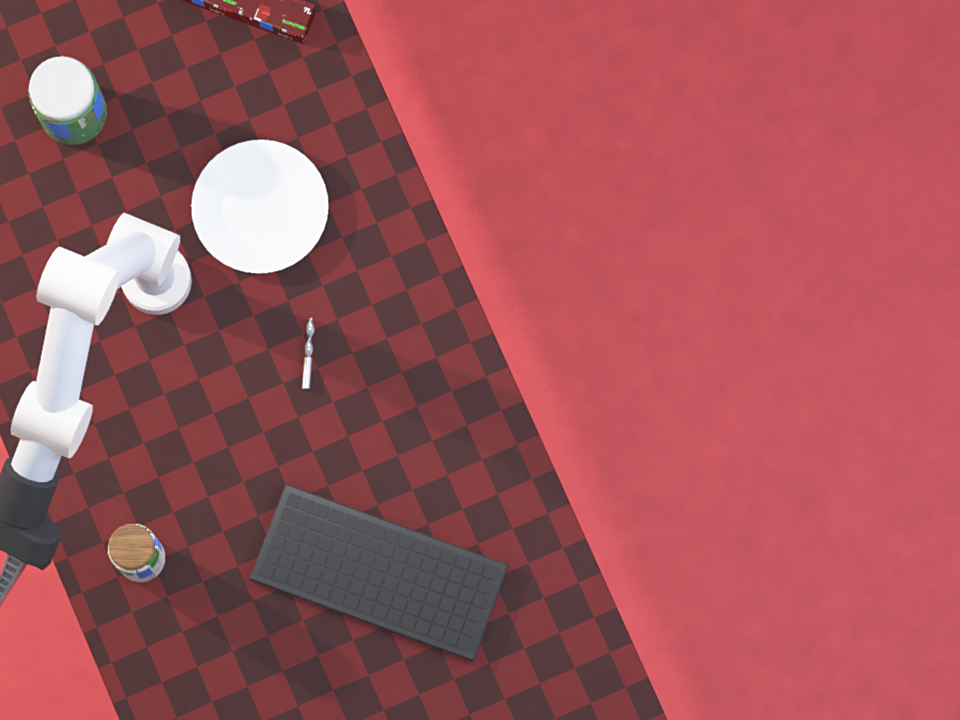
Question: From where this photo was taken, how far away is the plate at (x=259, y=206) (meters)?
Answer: 4.1 m.

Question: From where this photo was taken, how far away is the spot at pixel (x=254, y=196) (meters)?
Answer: 4.1 m.

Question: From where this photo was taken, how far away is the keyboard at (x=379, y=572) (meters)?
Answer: 4.0 m.

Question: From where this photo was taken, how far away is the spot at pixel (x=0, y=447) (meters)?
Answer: 4.8 m.

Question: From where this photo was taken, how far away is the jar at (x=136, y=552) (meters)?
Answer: 3.9 m.

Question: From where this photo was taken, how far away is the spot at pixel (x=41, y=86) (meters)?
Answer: 4.0 m.

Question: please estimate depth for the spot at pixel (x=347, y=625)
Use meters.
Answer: 4.0 m.

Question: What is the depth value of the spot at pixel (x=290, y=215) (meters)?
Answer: 4.1 m.

